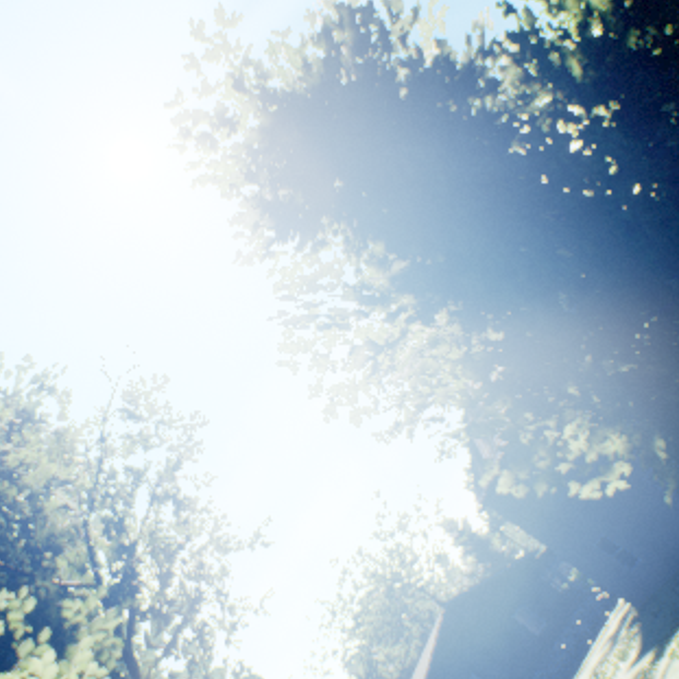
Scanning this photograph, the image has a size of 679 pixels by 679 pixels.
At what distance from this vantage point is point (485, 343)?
19.0ft

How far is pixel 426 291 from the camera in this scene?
17.6 ft

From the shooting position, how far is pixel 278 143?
223 inches

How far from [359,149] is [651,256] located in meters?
2.20

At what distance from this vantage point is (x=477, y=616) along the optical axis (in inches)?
1557

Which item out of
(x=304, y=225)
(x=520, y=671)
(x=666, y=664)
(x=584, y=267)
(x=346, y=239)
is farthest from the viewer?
(x=520, y=671)

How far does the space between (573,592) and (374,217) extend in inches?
1624

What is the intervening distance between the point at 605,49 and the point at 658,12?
0.43 metres

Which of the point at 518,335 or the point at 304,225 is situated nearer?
the point at 518,335

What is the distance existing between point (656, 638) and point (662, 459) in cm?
1889

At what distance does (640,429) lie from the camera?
5.69 meters

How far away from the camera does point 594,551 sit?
28.0 meters

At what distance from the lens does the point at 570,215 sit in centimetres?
499

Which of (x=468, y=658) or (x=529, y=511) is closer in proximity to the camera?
(x=529, y=511)

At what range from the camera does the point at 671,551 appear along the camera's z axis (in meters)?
25.2

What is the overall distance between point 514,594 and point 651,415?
3857cm

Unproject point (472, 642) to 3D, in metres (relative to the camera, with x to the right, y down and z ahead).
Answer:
(7.04, 16.56, 38.57)

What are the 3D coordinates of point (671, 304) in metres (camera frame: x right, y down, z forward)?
(2.34, -0.24, 5.27)

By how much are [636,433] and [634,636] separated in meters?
22.7

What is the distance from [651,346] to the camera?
4.99 m

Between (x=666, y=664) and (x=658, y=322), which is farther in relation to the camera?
(x=666, y=664)

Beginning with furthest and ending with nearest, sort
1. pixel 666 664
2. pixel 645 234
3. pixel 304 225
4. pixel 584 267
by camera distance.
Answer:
pixel 666 664 → pixel 304 225 → pixel 645 234 → pixel 584 267

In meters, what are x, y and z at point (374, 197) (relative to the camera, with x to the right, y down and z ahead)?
(0.26, -1.18, 5.93)
